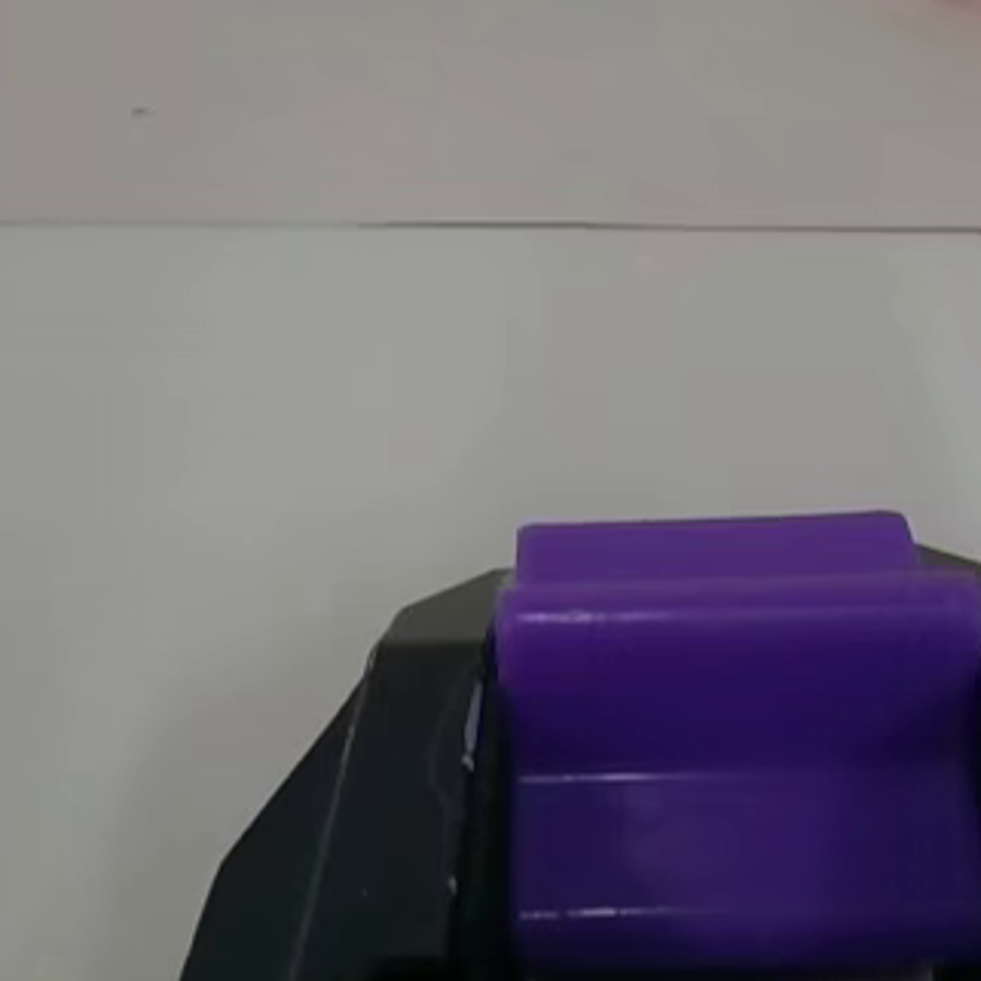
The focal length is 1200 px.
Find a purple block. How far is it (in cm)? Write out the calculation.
Location: (731, 738)
Endpoints: (742, 522), (747, 968)
Size in the image = √((747 − 742)² + (968 − 522)²) = 446 px
Actual size ≈ 3.0 cm
Depth = focal length × actual size ÷ size in the image = 1200 × 3.0 ÷ 446 = 8.1 cm
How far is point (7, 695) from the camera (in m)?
0.110
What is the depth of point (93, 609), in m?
0.117
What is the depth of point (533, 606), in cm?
7.5
